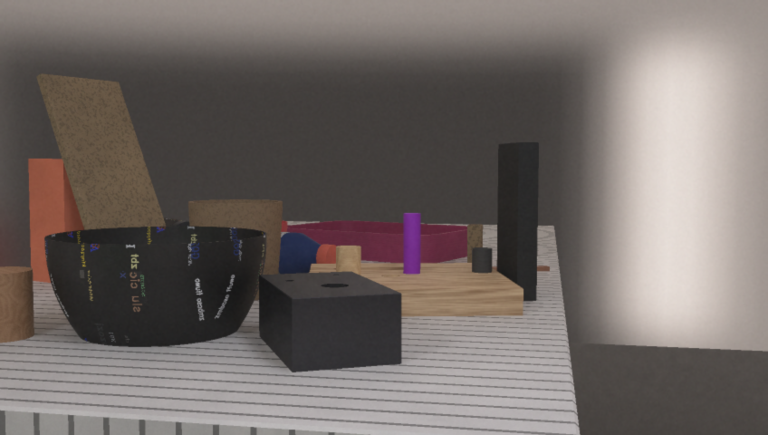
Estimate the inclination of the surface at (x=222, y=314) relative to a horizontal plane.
66 deg
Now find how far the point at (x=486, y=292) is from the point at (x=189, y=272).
272 millimeters
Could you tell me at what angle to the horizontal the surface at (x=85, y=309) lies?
69 deg
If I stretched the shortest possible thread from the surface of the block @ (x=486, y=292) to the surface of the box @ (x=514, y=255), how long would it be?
5 millimeters
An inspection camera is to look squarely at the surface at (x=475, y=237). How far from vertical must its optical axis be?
90 deg
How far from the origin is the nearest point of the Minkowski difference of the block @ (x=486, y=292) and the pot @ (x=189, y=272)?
48 millimeters
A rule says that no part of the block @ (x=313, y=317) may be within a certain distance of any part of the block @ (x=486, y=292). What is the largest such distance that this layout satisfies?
59 millimeters
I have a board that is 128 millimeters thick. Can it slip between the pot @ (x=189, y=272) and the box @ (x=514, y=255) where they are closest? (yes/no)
yes
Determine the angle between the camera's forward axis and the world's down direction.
86 deg
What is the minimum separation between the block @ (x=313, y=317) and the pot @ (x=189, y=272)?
3 millimeters
